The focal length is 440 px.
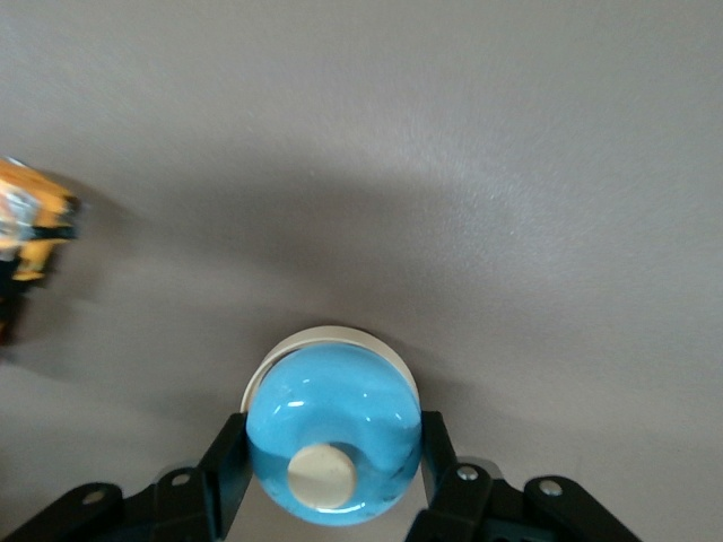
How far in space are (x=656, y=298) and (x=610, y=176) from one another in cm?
5.0

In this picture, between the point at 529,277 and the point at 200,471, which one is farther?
the point at 529,277

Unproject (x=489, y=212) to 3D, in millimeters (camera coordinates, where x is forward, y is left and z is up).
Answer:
(160, -46, 22)

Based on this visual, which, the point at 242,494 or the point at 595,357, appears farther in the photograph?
the point at 595,357

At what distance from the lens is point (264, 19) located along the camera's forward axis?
15.2 cm

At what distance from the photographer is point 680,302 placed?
16.3cm

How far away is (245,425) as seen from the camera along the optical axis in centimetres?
14.5

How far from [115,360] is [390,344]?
0.359 feet

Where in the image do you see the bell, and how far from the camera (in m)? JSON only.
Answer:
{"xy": [332, 435], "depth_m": 0.125}

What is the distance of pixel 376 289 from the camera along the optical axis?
166 millimetres

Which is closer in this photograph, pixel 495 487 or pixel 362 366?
pixel 495 487

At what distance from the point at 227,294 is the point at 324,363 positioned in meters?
0.055

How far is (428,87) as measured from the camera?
0.154 metres

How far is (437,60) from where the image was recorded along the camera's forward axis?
152 mm

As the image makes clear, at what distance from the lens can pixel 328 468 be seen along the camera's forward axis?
4.82 inches

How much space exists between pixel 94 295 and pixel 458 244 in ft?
0.464

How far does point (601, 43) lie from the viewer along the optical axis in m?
0.149

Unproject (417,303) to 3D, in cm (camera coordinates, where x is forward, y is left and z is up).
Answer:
(16.6, -2.0, -1.2)
